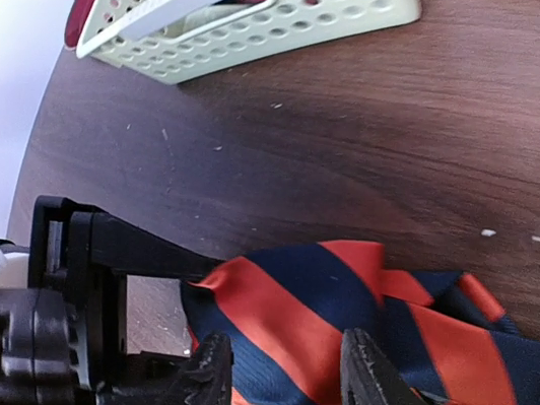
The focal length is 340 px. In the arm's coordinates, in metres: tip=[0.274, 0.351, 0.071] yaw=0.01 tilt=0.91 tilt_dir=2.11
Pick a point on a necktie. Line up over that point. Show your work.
Necktie: pixel (285, 302)
Where the gripper would land: (302, 340)
Offset right in the image ≈ -0.007 m
Offset up in the image ≈ 0.013 m
Image right, in the arm's axes = (cos(yaw), sin(yaw)) = (cos(0.01), sin(0.01)) = (1.000, 0.010)
Image up, in the arm's axes = (-sin(yaw), cos(yaw)) = (-0.010, 1.000)
Move = offset right · image right + offset up · image up = -0.007 · (1.000, 0.010) + 0.013 · (-0.010, 1.000) = (-0.007, 0.013) m
Target = tip + move = (0.274, 0.351) + (-0.007, 0.013) = (0.267, 0.364) m
Distance to move = √((-0.007)² + 0.013²) = 0.015 m
Lined up already (within 0.02 m)? 0.015 < 0.02, so yes
